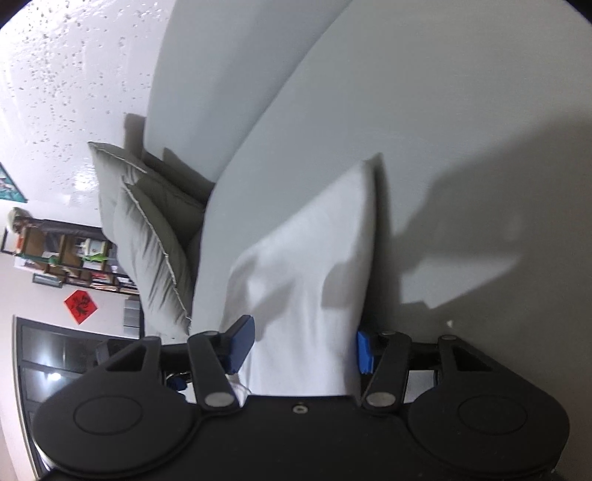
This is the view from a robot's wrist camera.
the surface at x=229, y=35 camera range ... 12 in.
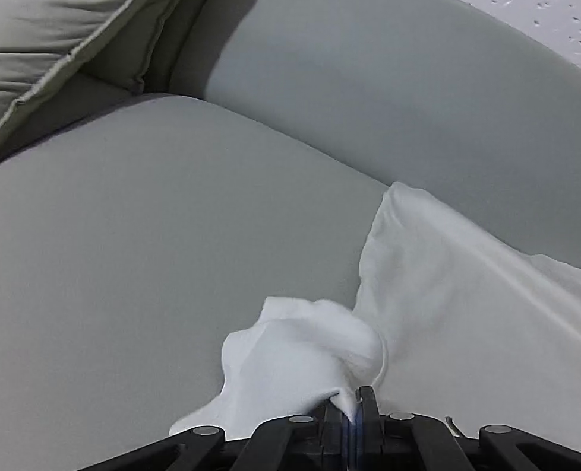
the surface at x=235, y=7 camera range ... 23 in.
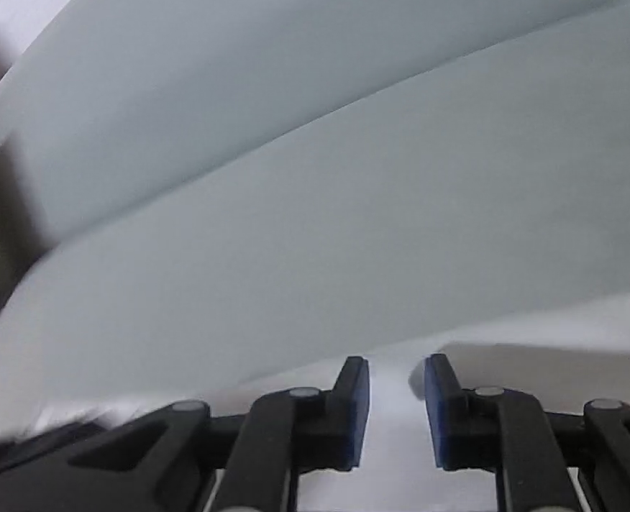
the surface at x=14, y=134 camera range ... 25 in.
